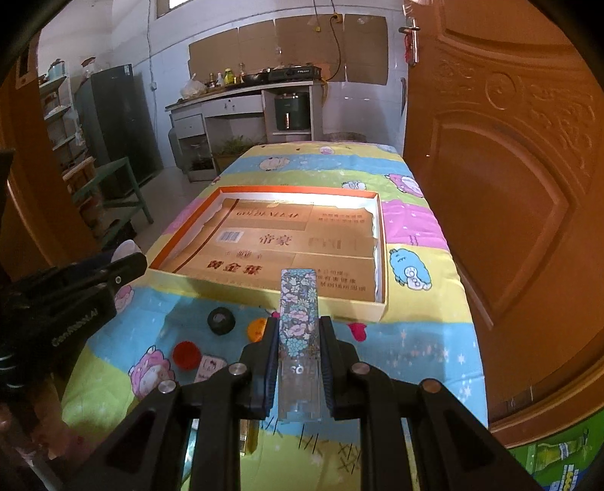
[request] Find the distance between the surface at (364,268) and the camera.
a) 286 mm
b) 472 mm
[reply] a
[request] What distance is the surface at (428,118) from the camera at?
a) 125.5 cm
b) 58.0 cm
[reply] b
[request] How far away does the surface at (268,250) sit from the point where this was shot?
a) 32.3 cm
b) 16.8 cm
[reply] a
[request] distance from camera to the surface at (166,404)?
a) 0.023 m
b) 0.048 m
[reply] b
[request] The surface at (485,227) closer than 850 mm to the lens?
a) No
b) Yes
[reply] b
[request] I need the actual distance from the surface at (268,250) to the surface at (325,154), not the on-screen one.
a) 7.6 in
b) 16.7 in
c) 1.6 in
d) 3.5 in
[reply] b
